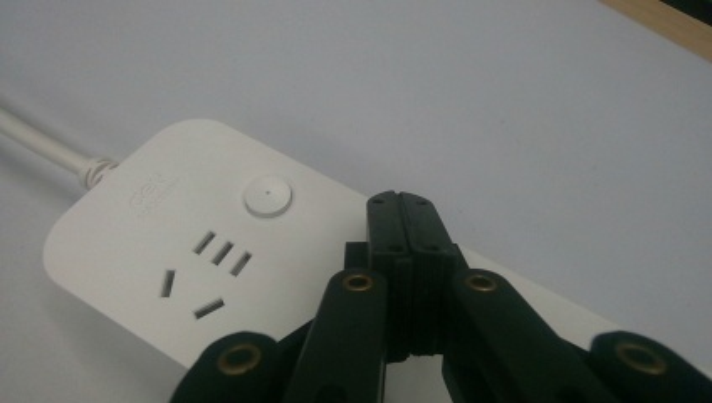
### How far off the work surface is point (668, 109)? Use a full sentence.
Relative to the work surface, the height of point (668, 109) is 0.0 centimetres.

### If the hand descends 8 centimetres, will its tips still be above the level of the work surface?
no

